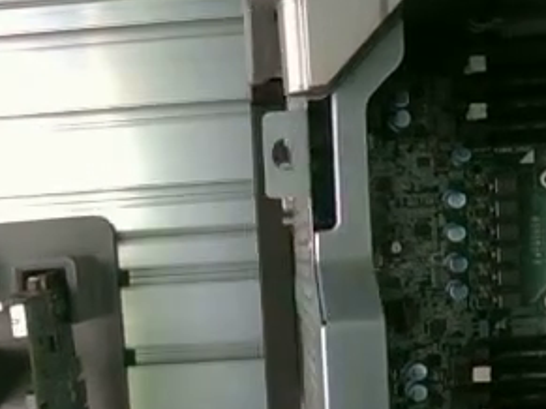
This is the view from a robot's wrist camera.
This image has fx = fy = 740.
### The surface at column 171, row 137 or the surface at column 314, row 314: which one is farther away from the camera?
surface at column 171, row 137

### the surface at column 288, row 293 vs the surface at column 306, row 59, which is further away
surface at column 288, row 293

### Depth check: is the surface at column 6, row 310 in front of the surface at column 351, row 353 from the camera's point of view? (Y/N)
N.

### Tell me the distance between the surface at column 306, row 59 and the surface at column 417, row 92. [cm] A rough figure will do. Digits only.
16

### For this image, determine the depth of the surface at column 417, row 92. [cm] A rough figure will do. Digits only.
35

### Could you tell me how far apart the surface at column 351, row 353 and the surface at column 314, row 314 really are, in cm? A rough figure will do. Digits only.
2

